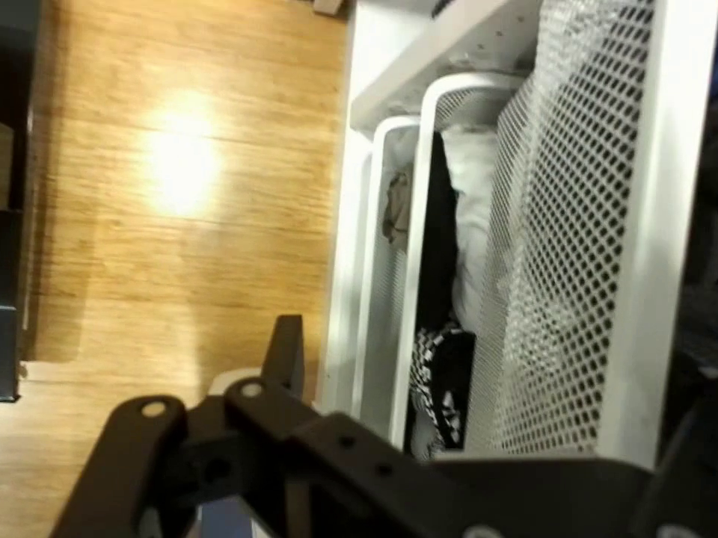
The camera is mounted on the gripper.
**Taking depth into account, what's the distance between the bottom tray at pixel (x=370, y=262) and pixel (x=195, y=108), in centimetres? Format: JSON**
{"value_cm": 36.3}

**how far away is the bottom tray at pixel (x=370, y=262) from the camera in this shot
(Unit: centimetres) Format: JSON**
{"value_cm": 68.9}

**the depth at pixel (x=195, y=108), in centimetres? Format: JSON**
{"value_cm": 80.8}

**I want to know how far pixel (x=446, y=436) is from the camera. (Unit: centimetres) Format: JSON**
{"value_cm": 50.3}

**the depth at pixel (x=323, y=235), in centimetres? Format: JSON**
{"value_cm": 87.2}

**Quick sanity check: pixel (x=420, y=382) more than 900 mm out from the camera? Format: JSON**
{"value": false}

